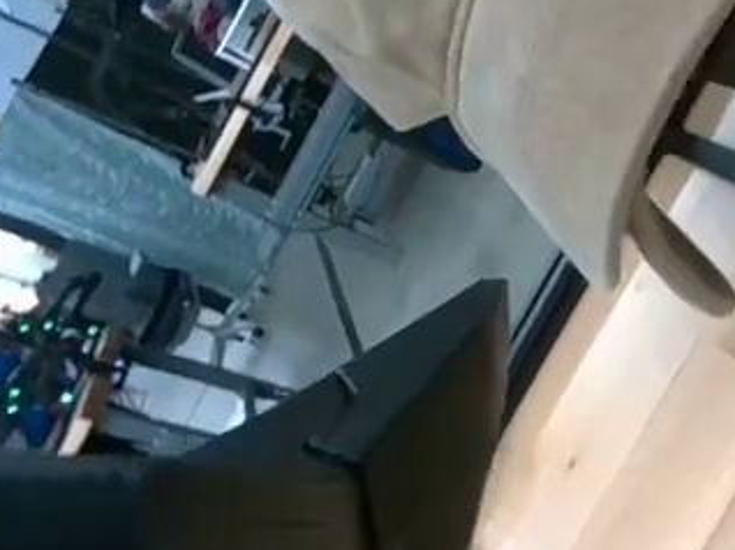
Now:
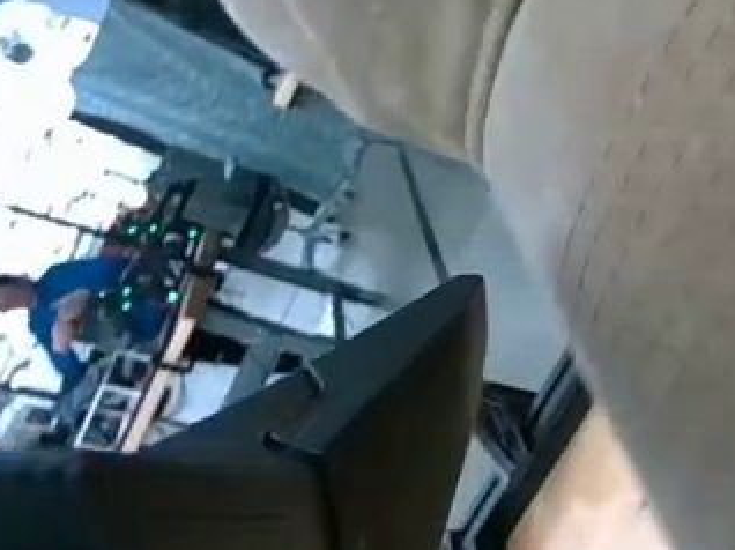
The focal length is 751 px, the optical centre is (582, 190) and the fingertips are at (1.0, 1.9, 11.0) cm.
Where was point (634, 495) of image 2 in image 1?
[564, 457]
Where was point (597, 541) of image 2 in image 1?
[529, 511]
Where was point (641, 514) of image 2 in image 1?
[569, 473]
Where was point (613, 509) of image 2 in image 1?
[543, 478]
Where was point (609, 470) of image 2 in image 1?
[542, 440]
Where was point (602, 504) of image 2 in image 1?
[534, 476]
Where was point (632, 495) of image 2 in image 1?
[561, 458]
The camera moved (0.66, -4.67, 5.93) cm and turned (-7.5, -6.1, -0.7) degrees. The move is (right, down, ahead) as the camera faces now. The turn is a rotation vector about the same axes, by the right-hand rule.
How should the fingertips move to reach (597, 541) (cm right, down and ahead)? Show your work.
In image 1: (529, 511)
Lens distortion: small
Corrected for the turn = (529, 511) rotated by (7.5, 6.1, 0.7) degrees = (607, 400)
Shift in y = 400 - 541 = -141 px
Pixels from centre = 400 - 190 = 210 px
Depth = (focal length * move down - pixels from centre * move ahead) / shift = (751 * (-4.67) - 210 * 5.93) / (-141) = (-3507.17 - 1245.3) / (-141) = -4752.47 / (-141) = 33.7 cm
Right of the camera = (x - centre x) * depth / focal length = (597 - 582) * 33.7 / 751 = 0.7 cm
Down from the camera = (y - centre y) * depth / focal length = (541 - 190) * 33.7 / 751 = 15.8 cm
Offset = (right, down, depth) - fingertips = (0.7, 15.8, 33.7) - (1.0, 1.9, 11.0) = (-0.3, 13.9, 22.7) cm
If I closed now, would that point be between the fingertips? no
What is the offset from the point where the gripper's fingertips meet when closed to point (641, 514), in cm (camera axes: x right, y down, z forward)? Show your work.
In image 1: (569, 473)
Lens distortion: small
Corrected for the turn = (569, 473) rotated by (7.5, 6.1, 0.7) degrees = (645, 366)
Shift in y = 366 - 514 = -148 px
Pixels from centre = 366 - 190 = 176 px
Depth = (focal length * move down - pixels from centre * move ahead) / shift = (751 * (-4.67) - 176 * 5.93) / (-148) = (-3507.17 - 1043.68) / (-148) = -4550.85 / (-148) = 30.7 cm
Right of the camera = (x - centre x) * depth / focal length = (641 - 582) * 30.7 / 751 = 2.4 cm
Down from the camera = (y - centre y) * depth / focal length = (514 - 190) * 30.7 / 751 = 13.2 cm
Offset = (right, down, depth) - fingertips = (2.4, 13.2, 30.7) - (1.0, 1.9, 11.0) = (1.4, 11.3, 19.7) cm
If I closed now, would that point be between the fingertips? no
